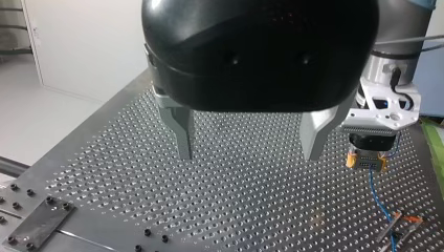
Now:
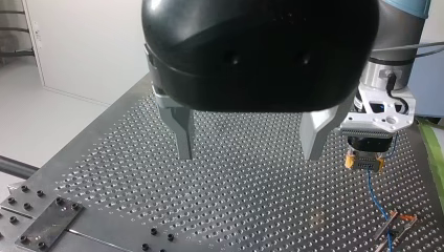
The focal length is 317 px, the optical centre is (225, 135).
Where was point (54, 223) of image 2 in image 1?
[44, 223]
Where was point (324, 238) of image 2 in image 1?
[324, 240]
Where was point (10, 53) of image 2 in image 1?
[9, 50]
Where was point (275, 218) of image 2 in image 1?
[274, 220]
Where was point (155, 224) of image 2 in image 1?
[149, 224]
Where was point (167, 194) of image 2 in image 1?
[162, 194]
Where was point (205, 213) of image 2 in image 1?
[201, 214]
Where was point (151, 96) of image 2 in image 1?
[148, 93]
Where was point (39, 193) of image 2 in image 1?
[29, 192]
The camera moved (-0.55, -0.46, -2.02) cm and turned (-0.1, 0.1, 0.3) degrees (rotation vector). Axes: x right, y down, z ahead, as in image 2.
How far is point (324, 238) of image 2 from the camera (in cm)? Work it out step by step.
Same point in image 1: (324, 240)
Lens distortion: small
Without the rotation = (324, 240) rotated by (0.1, -0.1, -0.3) degrees = (324, 239)
Parallax in y = 239 - 238 = 1 px, too small to triangulate
Depth by eye ≈ 57.0 cm
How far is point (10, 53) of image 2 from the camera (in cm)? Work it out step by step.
Same point in image 1: (9, 50)
Lens distortion: small
Without the rotation = (9, 50) rotated by (0.1, -0.1, -0.3) degrees = (8, 50)
Parallax in y = 50 - 53 = -3 px, too small to triangulate
Depth by eye ≈ 205.1 cm
